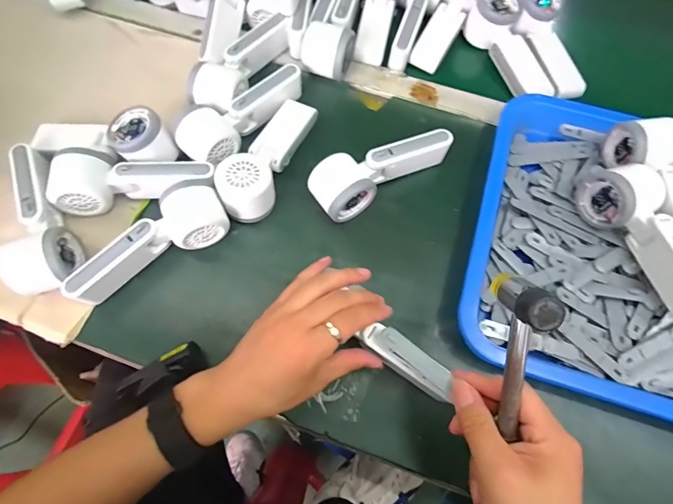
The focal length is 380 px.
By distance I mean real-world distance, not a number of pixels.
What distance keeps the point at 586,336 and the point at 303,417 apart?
0.927 ft

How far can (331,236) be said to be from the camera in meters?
0.414

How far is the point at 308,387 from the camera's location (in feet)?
1.009

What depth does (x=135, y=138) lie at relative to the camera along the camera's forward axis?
0.408 m

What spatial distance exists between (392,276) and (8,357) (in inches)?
29.61

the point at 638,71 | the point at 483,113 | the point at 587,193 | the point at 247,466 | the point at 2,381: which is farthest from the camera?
the point at 638,71

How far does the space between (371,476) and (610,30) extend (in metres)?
1.464

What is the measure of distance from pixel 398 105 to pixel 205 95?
23.9 cm

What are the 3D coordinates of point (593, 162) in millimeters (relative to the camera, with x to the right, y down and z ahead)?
(297, -104, 437)

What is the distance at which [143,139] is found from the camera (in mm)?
403

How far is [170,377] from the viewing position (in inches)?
12.83

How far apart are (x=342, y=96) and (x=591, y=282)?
359 mm

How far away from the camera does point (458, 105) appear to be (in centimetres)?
49.2

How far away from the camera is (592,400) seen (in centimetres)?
36.2

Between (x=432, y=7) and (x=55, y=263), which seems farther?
(x=432, y=7)

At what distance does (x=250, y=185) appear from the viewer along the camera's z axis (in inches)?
15.18

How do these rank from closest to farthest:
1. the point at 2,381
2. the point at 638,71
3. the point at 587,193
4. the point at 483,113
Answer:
the point at 587,193 < the point at 483,113 < the point at 2,381 < the point at 638,71

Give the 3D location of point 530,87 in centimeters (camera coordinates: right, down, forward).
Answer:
(25.4, -21.5, 49.6)

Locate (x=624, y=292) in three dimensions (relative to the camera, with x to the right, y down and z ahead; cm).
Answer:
(28.3, 4.0, 37.3)

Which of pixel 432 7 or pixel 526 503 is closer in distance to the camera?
pixel 526 503

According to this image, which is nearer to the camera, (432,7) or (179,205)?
(179,205)

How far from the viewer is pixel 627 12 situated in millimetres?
1126

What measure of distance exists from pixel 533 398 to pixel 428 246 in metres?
0.194
